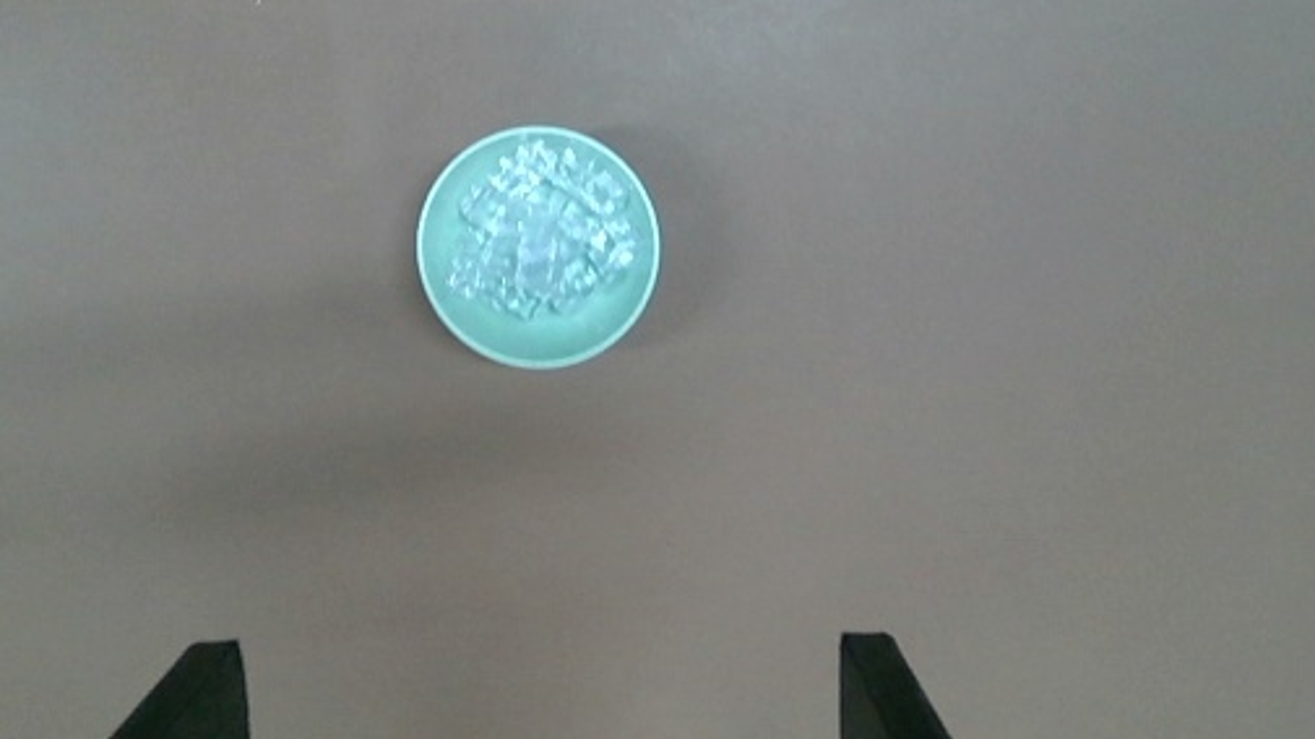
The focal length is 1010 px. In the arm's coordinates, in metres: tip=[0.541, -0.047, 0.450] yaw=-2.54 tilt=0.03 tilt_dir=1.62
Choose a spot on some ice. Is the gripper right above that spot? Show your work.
Ice: pixel (537, 235)
Going straight down, the gripper lands at: (597, 282)
Gap right in the image ≈ -0.035 m
Gap up in the image ≈ 0.029 m
Image right, in the arm's axes = (cos(yaw), sin(yaw)) = (cos(-2.54), sin(-2.54)) = (-0.824, -0.566)
Image up, in the arm's axes = (-sin(yaw), cos(yaw)) = (0.566, -0.824)
Move = gap right · image right + gap up · image up = -0.035 · (-0.824, -0.566) + 0.029 · (0.566, -0.824) = (0.045, -0.004) m
Target = tip + move = (0.541, -0.047) + (0.045, -0.004) = (0.586, -0.051) m
Distance to move = √(0.045² + (-0.004)²) = 0.045 m
Lined up (within 0.02 m)? 0.045 ≥ 0.02, so no
